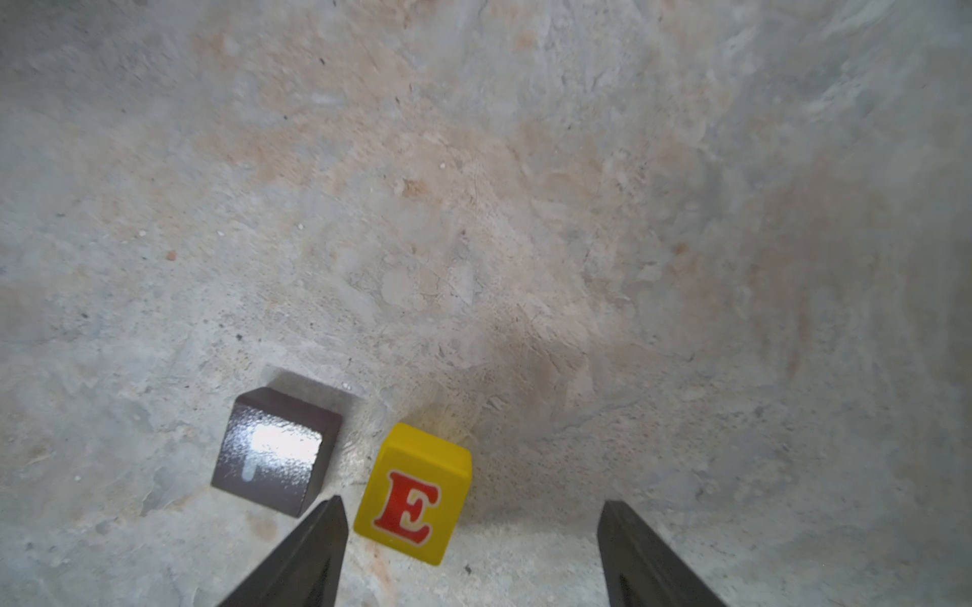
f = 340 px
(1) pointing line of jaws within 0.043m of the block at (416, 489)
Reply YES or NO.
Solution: YES
